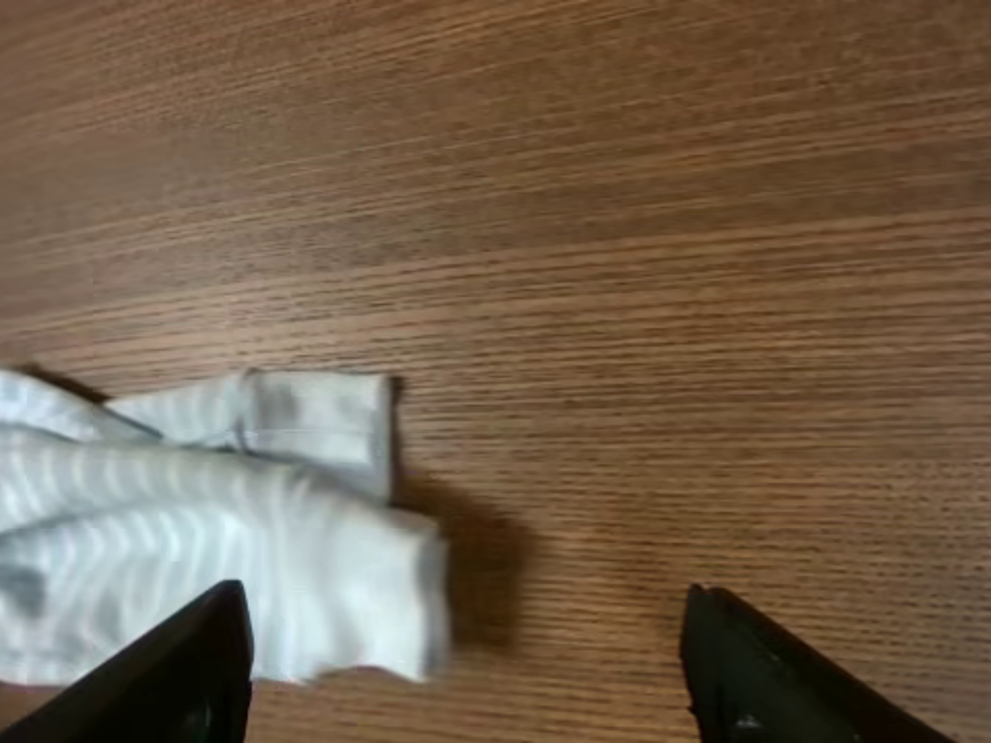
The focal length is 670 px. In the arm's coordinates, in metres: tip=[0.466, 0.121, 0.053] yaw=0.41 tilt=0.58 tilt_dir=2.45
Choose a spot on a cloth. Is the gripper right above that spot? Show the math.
Cloth: pixel (42, 514)
Spot straight below the gripper: (560, 541)
Offset right in the image ~ -0.154 m
Offset up in the image ~ -0.002 m
Image right, in the arm's axes = (cos(yaw), sin(yaw)) = (cos(0.41), sin(0.41)) = (0.917, 0.399)
Image up, in the arm's axes = (-sin(yaw), cos(yaw)) = (-0.399, 0.917)
Move = offset right * image right + offset up * image up = -0.154 * (0.917, 0.399) + (-0.002) * (-0.399, 0.917) = (-0.140, -0.063) m
Goal = tip + move = (0.466, 0.121) + (-0.140, -0.063) = (0.326, 0.058) m
Distance to move = sqrt((-0.140)**2 + (-0.063)**2) = 0.154 m
Lined up (within 0.02 m)? 0.154 >= 0.02, so no
